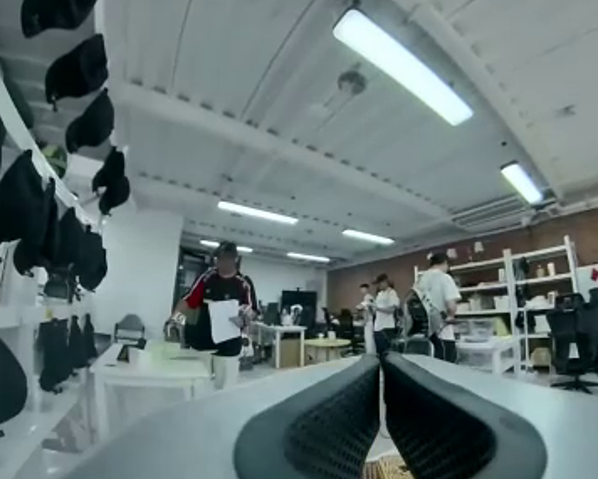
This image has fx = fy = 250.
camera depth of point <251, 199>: 4.5 m.
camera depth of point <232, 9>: 1.4 m.
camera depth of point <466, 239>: 4.1 m.
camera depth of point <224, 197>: 4.6 m.
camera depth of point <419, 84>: 1.4 m.
